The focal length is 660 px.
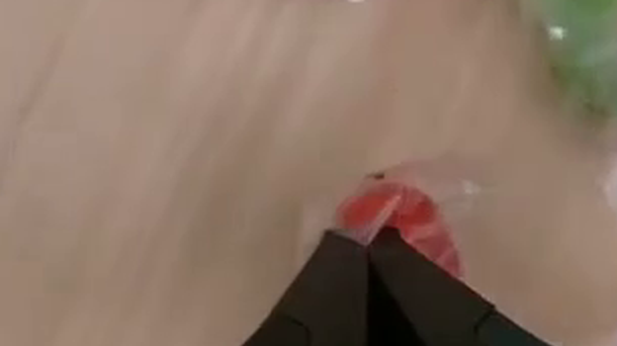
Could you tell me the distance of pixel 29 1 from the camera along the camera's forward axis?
0.369ft

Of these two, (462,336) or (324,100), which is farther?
(324,100)

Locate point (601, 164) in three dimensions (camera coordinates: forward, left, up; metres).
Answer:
(0.121, -0.054, 0.002)

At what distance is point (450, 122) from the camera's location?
4.70 inches

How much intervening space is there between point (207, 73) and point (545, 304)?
0.07 metres

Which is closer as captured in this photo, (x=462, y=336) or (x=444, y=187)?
(x=462, y=336)

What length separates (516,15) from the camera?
4.63 inches

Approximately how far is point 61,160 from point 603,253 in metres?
0.10

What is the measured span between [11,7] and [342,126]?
6.2 cm

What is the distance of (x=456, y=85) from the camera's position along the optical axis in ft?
0.39

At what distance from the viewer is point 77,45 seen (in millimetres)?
114

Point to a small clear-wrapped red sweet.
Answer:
(397,211)

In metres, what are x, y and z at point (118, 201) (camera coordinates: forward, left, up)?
(0.115, 0.033, -0.005)

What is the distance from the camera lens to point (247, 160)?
11.7cm

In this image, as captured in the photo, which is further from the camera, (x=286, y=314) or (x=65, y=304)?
(x=65, y=304)

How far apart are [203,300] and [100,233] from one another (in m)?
0.02

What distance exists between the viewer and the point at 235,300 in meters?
0.12

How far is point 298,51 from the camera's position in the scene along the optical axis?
0.383 feet
